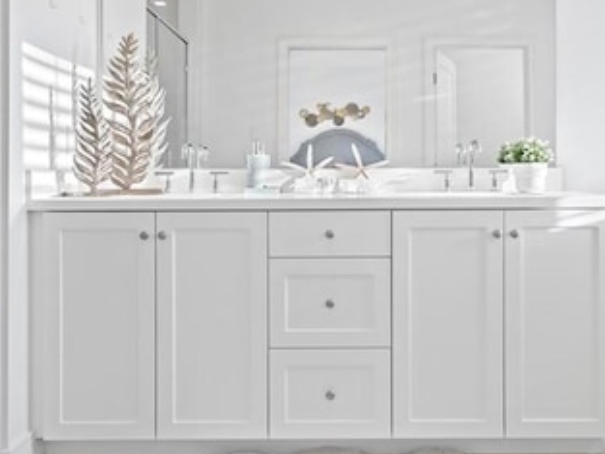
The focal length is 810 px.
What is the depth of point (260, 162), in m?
3.162
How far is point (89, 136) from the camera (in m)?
2.787
